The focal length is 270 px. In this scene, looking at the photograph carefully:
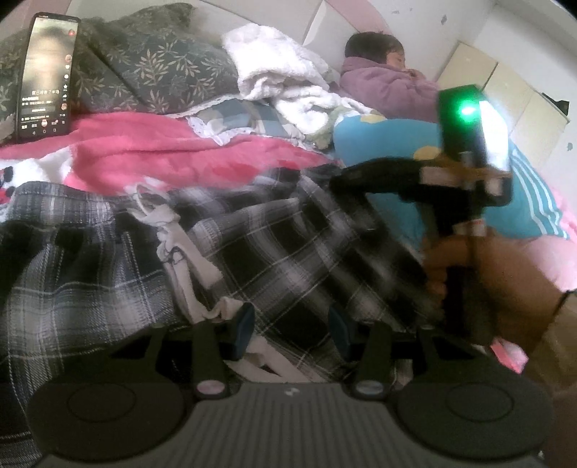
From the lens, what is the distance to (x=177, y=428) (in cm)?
4.3

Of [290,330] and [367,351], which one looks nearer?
[367,351]

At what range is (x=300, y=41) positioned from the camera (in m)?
0.629

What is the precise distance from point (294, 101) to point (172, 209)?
0.449m

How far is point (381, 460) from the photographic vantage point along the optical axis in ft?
0.118

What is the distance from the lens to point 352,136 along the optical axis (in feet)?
1.452

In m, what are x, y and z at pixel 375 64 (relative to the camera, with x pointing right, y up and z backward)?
(0.259, 0.542, -0.672)

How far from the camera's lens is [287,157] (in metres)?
0.438

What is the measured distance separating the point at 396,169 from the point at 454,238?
6.2 cm

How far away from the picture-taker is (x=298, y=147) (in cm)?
50.0

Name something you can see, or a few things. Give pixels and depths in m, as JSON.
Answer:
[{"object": "pink blanket", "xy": [152, 151], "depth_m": 0.259}]

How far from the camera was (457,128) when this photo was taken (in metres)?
0.138

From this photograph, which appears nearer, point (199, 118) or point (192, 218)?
point (192, 218)

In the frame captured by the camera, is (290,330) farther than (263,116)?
No

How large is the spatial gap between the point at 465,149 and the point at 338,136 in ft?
1.203

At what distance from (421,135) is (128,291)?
0.415 m

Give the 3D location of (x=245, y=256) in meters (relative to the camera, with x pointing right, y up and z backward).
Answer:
(-0.031, -0.010, -0.183)

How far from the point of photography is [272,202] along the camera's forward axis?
243mm
